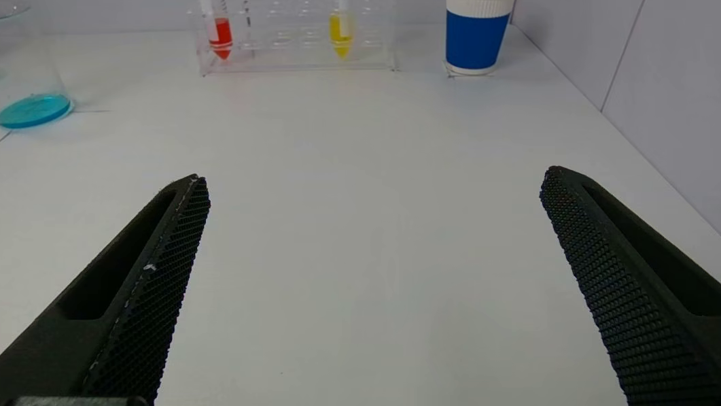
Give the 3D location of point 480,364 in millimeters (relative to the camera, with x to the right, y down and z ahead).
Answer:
(62, 83, 231)

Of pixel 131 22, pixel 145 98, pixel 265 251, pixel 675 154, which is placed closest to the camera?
pixel 265 251

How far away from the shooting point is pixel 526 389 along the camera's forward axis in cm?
22.1

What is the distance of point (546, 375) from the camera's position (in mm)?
227

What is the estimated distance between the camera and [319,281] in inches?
10.84

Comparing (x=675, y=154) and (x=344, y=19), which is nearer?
(x=675, y=154)

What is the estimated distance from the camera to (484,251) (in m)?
0.297

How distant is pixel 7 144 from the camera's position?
403 mm

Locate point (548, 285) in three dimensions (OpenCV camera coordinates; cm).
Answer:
(11.4, 5.0, 27.4)

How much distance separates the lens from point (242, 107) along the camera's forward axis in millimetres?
459

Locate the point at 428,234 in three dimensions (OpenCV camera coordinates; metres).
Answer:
(0.047, 0.022, 0.310)

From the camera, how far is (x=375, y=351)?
0.237 metres

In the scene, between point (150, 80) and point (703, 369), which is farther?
point (150, 80)

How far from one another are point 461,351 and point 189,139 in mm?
308

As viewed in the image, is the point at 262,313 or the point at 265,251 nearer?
the point at 262,313

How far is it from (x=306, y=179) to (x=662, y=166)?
0.289 metres

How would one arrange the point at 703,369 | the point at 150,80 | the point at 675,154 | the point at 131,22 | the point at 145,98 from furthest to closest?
the point at 131,22, the point at 150,80, the point at 145,98, the point at 675,154, the point at 703,369

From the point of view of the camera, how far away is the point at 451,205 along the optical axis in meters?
0.335

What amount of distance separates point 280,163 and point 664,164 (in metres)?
0.314

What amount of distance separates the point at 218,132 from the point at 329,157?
117 millimetres

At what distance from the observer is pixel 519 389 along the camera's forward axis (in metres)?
0.221

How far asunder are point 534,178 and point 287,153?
0.208 metres

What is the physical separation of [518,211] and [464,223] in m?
0.043
